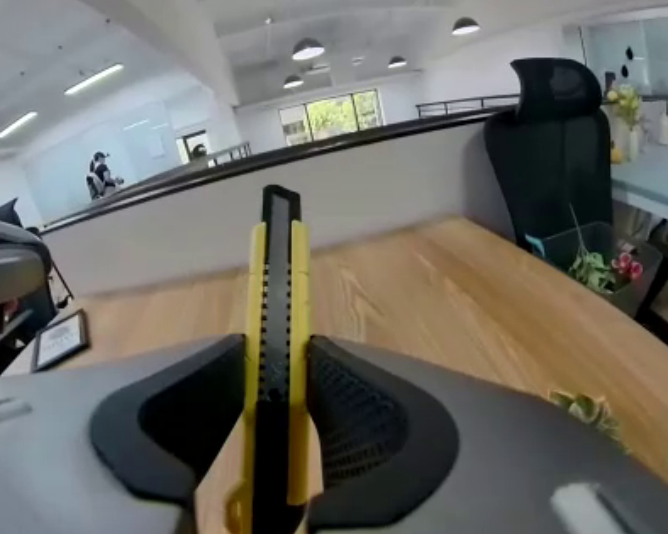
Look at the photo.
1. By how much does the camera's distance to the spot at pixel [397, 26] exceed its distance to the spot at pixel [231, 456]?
approx. 4.43 m
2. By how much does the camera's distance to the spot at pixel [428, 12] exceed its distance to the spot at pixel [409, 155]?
approx. 3.68 m
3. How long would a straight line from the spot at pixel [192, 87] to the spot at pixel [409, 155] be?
approx. 5.55 m
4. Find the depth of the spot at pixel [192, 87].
approx. 3.88 m
